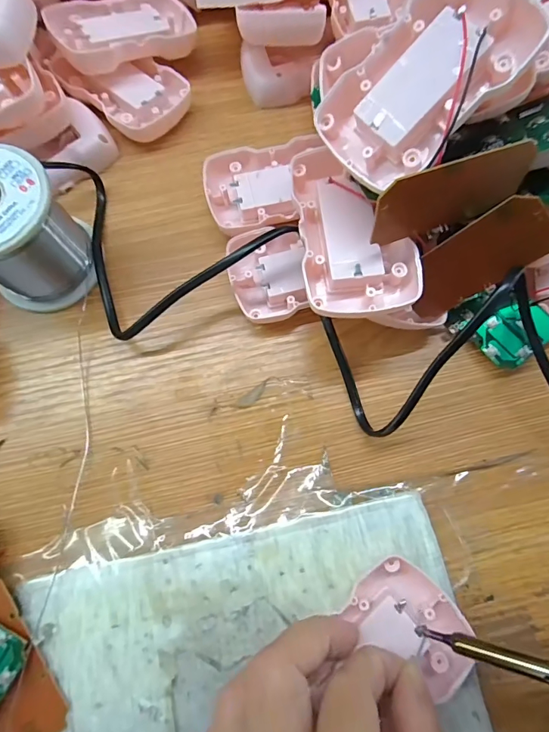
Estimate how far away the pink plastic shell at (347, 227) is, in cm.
20.9
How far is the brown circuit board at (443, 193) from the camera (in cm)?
18.6
